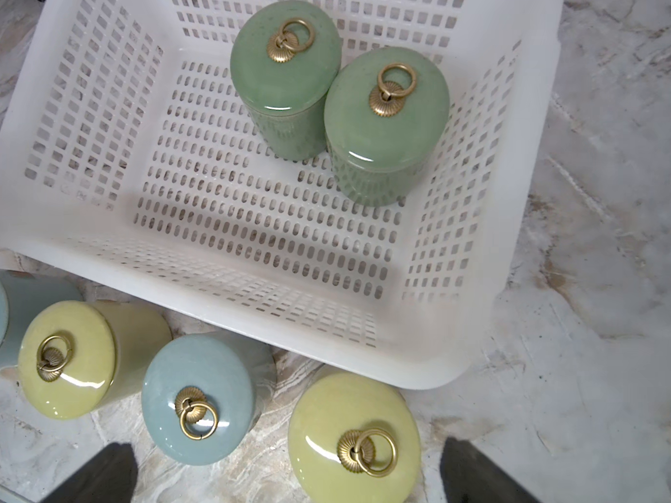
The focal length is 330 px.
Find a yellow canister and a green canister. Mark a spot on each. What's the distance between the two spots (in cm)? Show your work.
Yellow canister: pixel (91, 345), depth ≈ 22.7 cm
Green canister: pixel (288, 46), depth ≈ 21.5 cm
Offset across the image ≈ 23.2 cm
Depth offset = 22.7 − 21.5 = 1.2 cm
Total distance = √(offset across the image² + depth offset²) = √(23.2² + 1.2²) = 23.2 cm
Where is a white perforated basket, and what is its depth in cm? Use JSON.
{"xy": [139, 190], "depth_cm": 33.1}
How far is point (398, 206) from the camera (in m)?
0.290
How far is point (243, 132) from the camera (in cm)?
32.2
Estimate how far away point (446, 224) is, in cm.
23.1
